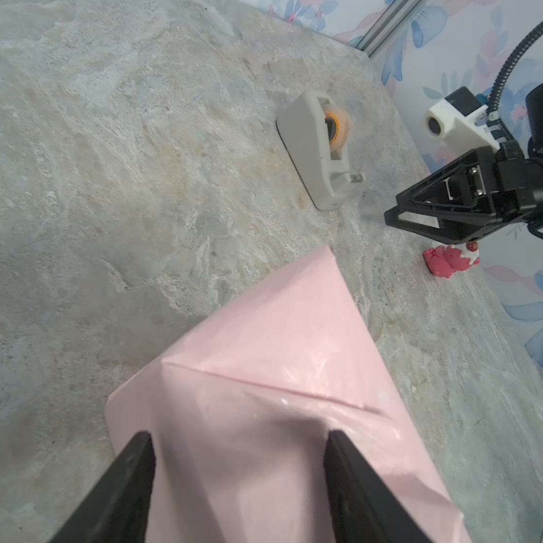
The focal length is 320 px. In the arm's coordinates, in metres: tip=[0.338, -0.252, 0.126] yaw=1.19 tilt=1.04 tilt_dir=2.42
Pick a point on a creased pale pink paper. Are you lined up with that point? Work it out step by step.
Creased pale pink paper: pixel (276, 373)
Where the gripper would land if lowered vertically: (239, 449)
Error right in the image ≈ 0.008 m
Error up in the image ≈ 0.018 m
Image right, in the arm's axes = (cos(yaw), sin(yaw)) = (cos(1.19), sin(1.19)) = (0.372, 0.928)
Image up, in the arm's axes = (-sin(yaw), cos(yaw)) = (-0.928, 0.372)
Move = error right · image right + error up · image up = 0.008 · (0.372, 0.928) + 0.018 · (-0.928, 0.372) = (-0.014, 0.014) m
Target = tip + move = (0.338, -0.252) + (-0.014, 0.014) = (0.324, -0.238) m
Length of the move = √((-0.014)² + 0.014²) = 0.01980 m
Lined up (within 0.02 m)? 0.01980 < 0.02, so yes
